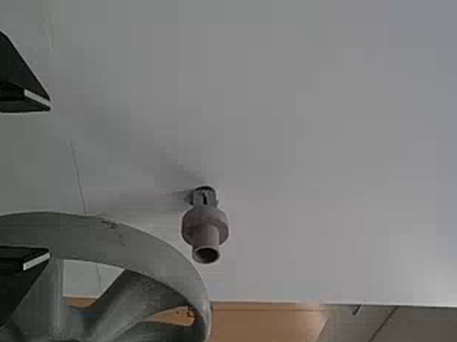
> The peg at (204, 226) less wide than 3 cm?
No
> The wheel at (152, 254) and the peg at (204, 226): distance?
The segment joining the wheel at (152, 254) and the peg at (204, 226) has a length of 19.8 cm.
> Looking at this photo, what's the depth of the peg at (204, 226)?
The scene depth at the peg at (204, 226) is 43.6 cm.
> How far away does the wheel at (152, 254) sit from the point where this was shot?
Measured from the camera, the wheel at (152, 254) is 24.6 cm away.
